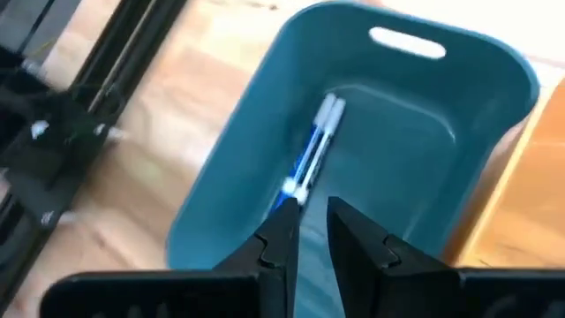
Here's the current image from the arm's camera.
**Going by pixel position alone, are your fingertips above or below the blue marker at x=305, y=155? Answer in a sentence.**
In the picture, the fingertips are below the blue marker at x=305, y=155.

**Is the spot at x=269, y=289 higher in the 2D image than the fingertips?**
No.

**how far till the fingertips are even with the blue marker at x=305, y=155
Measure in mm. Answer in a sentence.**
Only counting the approach direction, the blue marker at x=305, y=155 is forward of the fingertip plane by 121 millimeters.

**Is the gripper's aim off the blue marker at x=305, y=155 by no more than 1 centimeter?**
No.

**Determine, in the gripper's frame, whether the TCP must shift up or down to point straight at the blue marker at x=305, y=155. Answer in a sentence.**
For pointing at the blue marker at x=305, y=155, the required vertical shift in gripper coordinates is down.

